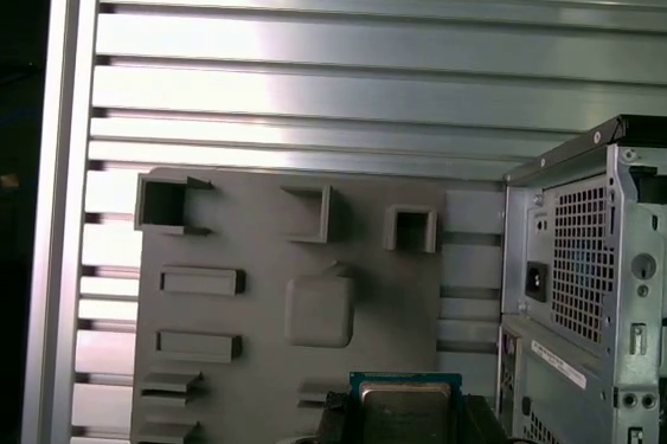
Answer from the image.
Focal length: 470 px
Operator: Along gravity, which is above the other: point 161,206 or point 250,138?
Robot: point 161,206
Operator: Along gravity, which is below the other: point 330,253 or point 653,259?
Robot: point 330,253
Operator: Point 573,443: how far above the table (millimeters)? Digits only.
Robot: 133
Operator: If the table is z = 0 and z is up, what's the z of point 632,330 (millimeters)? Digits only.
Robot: 169
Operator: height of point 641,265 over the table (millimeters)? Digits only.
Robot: 169
